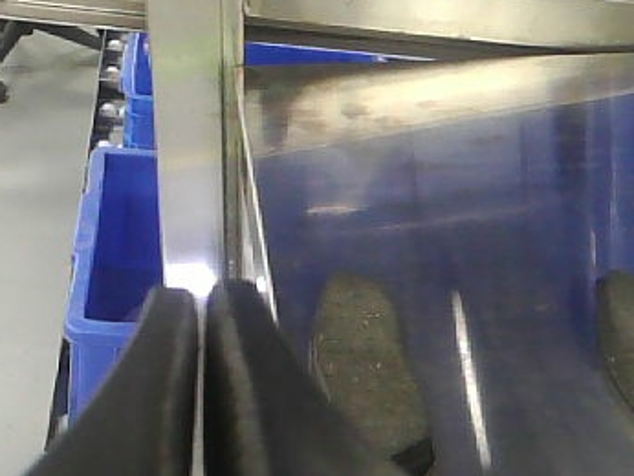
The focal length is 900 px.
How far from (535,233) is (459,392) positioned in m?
0.123

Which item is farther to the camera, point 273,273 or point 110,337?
point 110,337

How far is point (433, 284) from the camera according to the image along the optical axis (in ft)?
1.307

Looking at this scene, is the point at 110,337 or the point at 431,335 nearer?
the point at 431,335

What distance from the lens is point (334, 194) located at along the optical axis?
461 millimetres

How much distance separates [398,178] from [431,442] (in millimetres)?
187

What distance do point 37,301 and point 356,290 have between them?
1.372m

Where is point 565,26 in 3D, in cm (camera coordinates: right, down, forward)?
(16.9, -14.6, 63.5)

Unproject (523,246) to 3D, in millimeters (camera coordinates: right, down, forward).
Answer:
(92, 3, 428)

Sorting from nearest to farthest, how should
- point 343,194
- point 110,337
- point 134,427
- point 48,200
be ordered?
point 134,427 → point 343,194 → point 110,337 → point 48,200

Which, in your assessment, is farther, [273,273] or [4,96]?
[4,96]

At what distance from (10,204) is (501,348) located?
5.647ft

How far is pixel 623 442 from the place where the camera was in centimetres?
32.9

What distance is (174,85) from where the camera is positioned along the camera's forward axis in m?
0.594

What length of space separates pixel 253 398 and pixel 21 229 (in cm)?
184.6

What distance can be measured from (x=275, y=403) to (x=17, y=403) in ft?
4.703

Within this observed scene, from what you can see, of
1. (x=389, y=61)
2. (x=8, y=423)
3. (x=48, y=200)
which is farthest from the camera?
(x=48, y=200)

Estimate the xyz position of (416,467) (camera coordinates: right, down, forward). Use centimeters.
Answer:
(3.0, 7.2, 30.6)

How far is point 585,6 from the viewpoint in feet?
2.060

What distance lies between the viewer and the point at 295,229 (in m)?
0.432

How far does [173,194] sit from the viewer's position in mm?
636

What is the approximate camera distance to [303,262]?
40.7 cm

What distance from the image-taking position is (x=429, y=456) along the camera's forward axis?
310 millimetres
